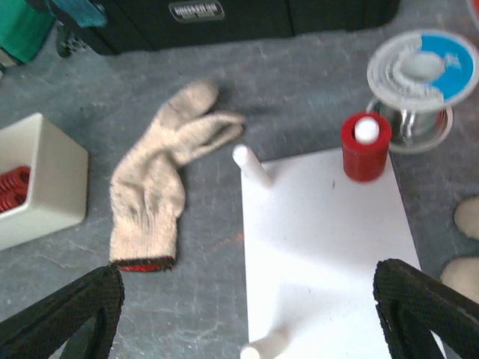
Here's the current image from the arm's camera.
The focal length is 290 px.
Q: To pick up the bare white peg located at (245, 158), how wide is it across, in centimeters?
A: 1.3 centimeters.
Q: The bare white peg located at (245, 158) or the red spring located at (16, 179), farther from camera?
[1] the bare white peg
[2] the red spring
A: [2]
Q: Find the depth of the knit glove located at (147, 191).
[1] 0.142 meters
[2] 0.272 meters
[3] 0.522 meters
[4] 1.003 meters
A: [2]
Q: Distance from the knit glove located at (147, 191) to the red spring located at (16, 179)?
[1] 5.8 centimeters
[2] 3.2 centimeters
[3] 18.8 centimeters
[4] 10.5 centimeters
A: [3]
